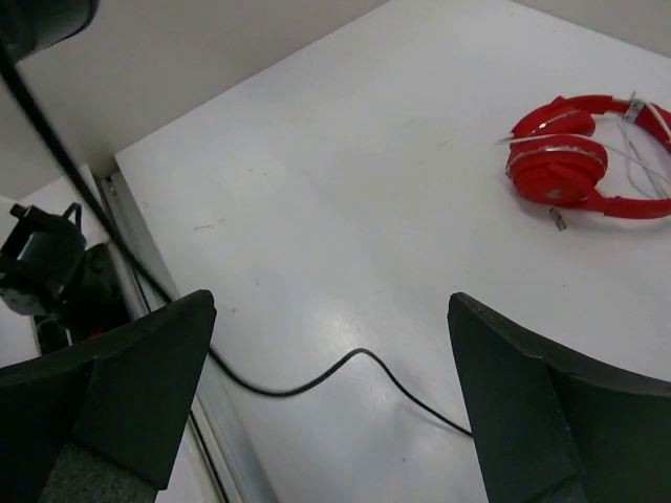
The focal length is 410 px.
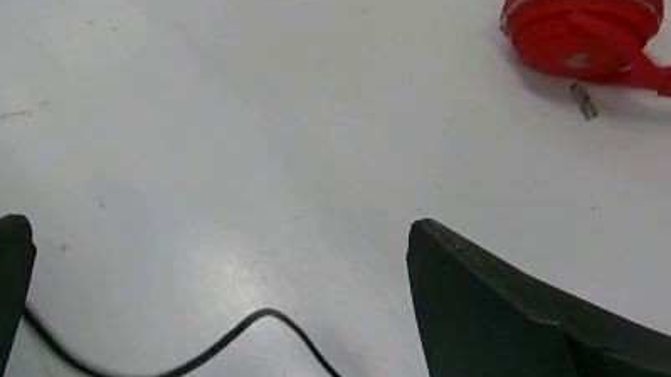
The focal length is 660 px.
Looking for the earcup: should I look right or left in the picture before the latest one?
Right.
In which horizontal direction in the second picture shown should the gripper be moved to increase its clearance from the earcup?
Left.
